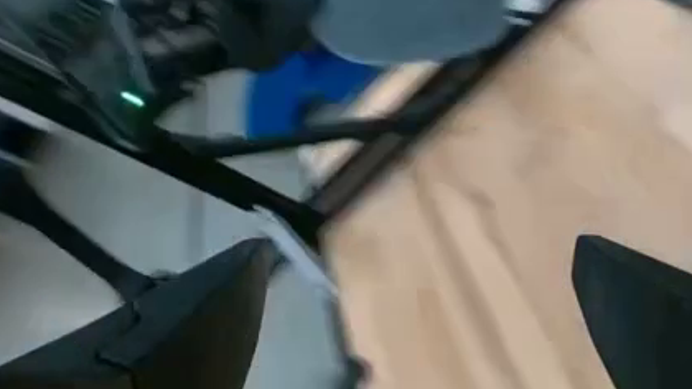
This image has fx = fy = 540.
depth from camera for the spot at pixel x=198, y=246 322.3 cm
Depth ordering question: the spot at pixel x=386, y=104 in front of the spot at pixel x=430, y=379 relative to the camera? No
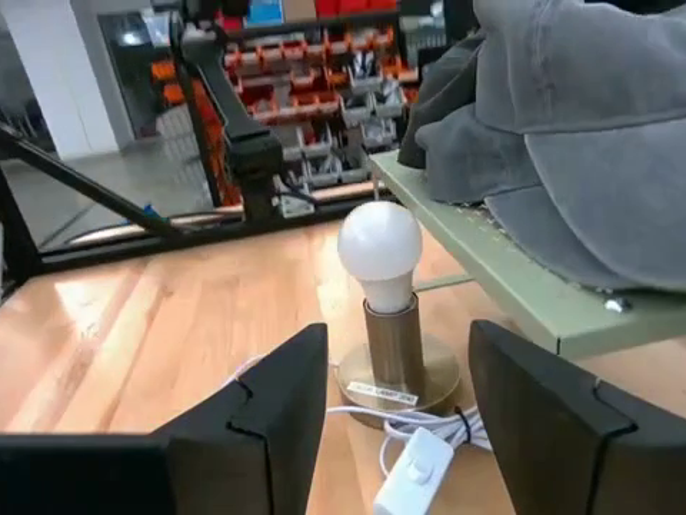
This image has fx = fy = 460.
depth from camera for the spot at pixel x=569, y=199 19.3 cm
Depth ordering question: the spot at pixel x=650, y=219 in front of the spot at pixel x=289, y=447 relative to the camera? No
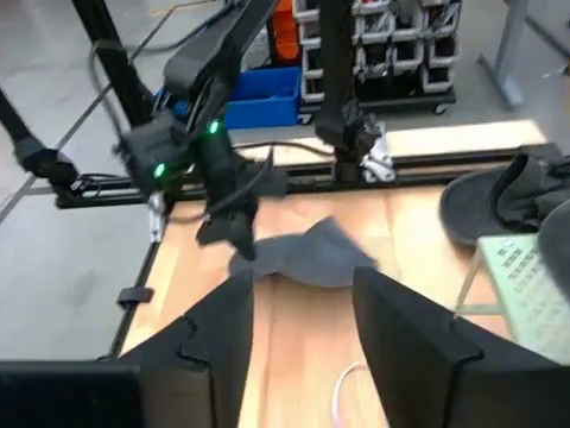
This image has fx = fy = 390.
depth from camera for the spot at pixel x=196, y=133 42.1 cm
Depth ordering question: the spot at pixel x=369, y=70 in front of the spot at pixel x=285, y=335 relative to the camera? No
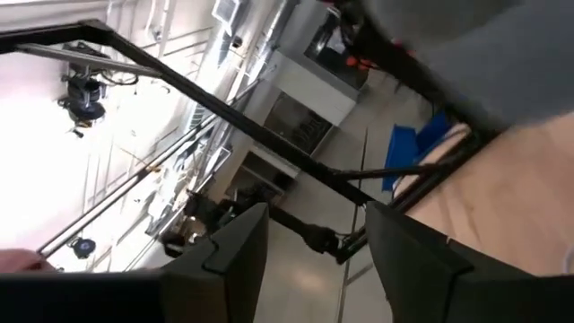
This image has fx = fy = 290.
depth from camera for the spot at pixel x=353, y=309 249.0 cm
Depth ordering question: the spot at pixel x=273, y=90 in front of the spot at pixel x=147, y=278 relative to the camera? No
